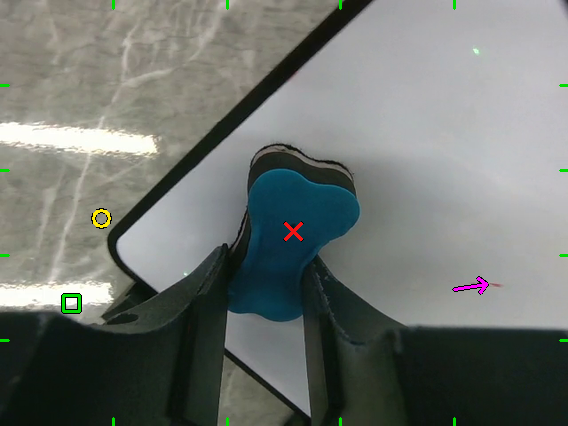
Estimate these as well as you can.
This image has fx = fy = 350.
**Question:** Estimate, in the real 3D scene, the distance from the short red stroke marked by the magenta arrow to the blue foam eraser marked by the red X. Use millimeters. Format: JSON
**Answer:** {"estimate_mm": 96}

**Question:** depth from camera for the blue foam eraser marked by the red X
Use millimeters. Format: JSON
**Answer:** {"estimate_mm": 117}

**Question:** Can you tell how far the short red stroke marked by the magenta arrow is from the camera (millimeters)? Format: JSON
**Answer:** {"estimate_mm": 151}

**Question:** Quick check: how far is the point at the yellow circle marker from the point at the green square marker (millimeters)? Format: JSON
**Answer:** {"estimate_mm": 53}

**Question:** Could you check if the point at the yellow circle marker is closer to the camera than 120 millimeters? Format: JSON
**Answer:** {"estimate": false}

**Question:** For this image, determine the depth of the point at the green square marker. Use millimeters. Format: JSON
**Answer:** {"estimate_mm": 201}

